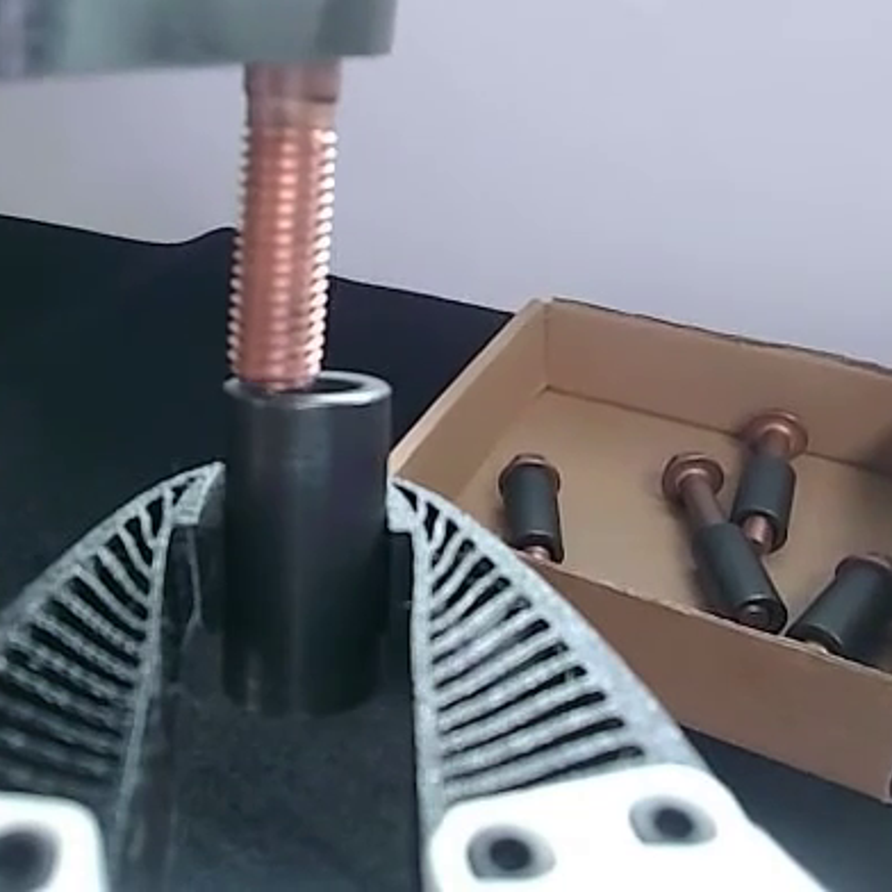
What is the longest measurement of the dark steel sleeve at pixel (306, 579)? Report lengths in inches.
Roughly 1.5 inches.
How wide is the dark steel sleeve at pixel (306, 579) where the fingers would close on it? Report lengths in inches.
Roughly 0.7 inches.
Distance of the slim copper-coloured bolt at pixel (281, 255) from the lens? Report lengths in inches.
Roughly 4.6 inches.
